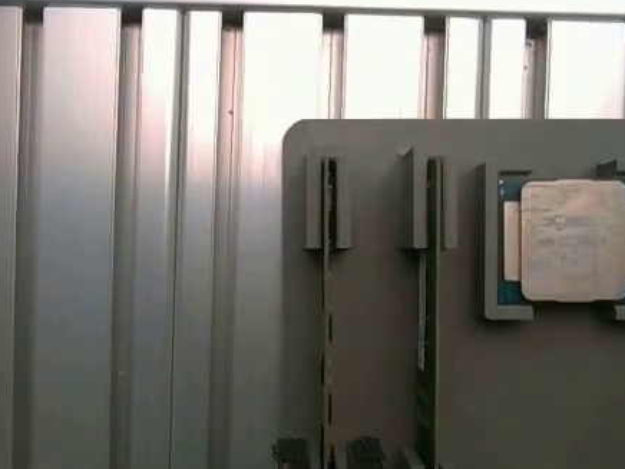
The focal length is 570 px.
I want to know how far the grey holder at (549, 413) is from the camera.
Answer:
21.5 cm.
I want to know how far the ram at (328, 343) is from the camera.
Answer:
20.3 cm.
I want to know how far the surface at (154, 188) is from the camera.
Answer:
22.2 cm.
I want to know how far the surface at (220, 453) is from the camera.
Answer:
21.8 cm.
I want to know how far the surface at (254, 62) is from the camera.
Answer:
22.5 cm.
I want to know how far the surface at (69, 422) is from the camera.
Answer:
21.7 cm.
